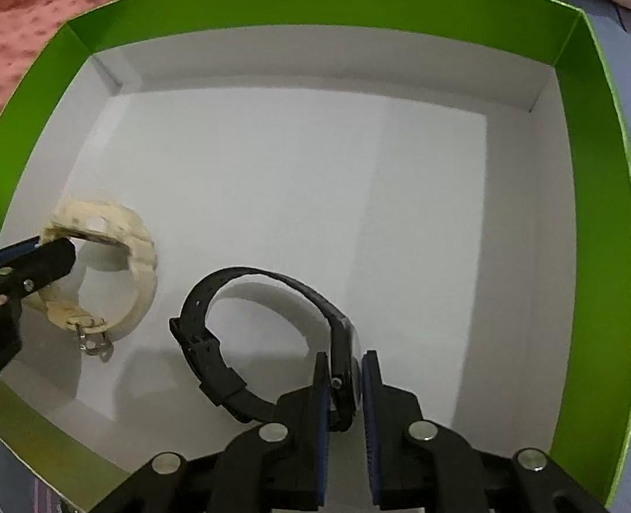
So how far away from us is the surface at x=422, y=356 in this picture (centimetres)?
13.1 cm
What's the as-the-crow-flies distance from the surface at x=422, y=356 to the cream watch at x=123, y=243 (centimetres)?
13.0 cm
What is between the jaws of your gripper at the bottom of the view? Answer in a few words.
A black watch
Say the depth of the black watch at x=249, y=334. (Unit: centimetres)
14.5 cm
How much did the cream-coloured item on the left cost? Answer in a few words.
Can't tell from the photo
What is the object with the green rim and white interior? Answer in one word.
Box
